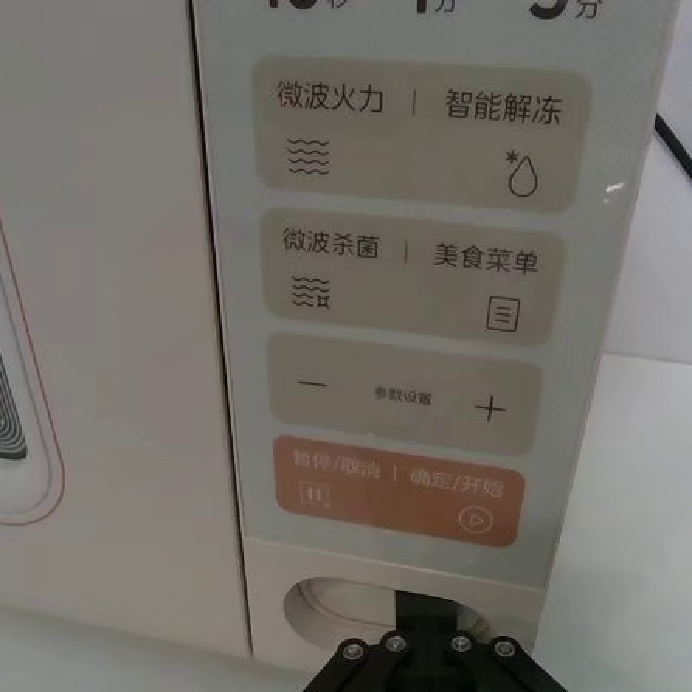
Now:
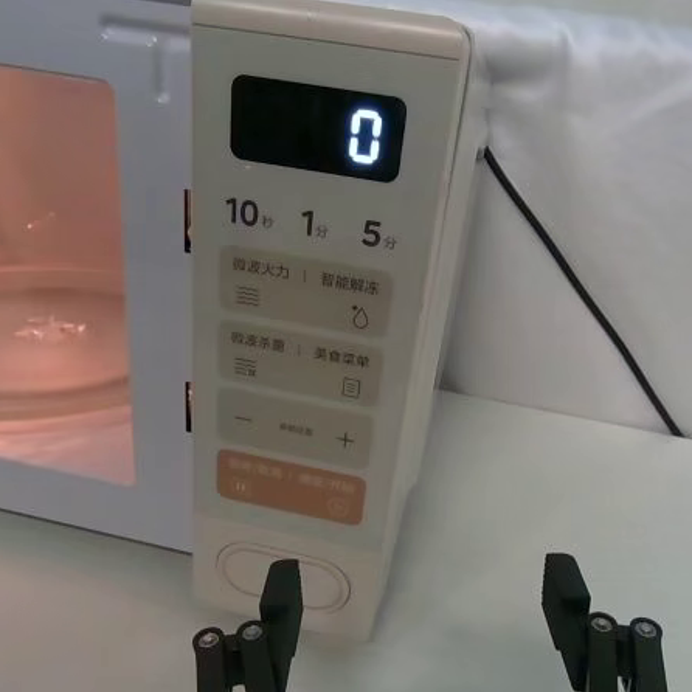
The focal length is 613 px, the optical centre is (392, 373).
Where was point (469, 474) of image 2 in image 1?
[594, 447]
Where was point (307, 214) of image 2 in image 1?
out of view
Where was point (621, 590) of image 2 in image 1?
out of view
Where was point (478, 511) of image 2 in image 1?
[620, 496]
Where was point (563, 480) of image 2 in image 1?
out of view
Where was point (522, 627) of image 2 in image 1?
out of view
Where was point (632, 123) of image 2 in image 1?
out of view
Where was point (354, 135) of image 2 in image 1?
out of view
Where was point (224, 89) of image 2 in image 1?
out of view
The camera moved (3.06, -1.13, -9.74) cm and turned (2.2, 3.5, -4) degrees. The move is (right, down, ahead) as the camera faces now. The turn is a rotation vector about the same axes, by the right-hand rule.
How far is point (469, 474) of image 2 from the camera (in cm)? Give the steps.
Match in image 1: (594, 447)
Lens distortion: small
Without the rotation = (594, 447) rotated by (-2.2, -3.5, 4) degrees = (548, 482)
Disparity in x = 548 - 469 = 79 px
Pixels from centre = 548 - 392 = 156 px
Depth = (focal length * move right - pixels from centre * move ahead) / disparity = (613 * 3.06 - 156 * (-9.74)) / 79 = (1875.78 - (-1519.44)) / 79 = 3395.22 / 79 = 43.0 cm
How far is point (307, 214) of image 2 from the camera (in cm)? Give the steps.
Match in image 1: out of view, so can't triangulate
Estimated depth ~ 20.0 cm
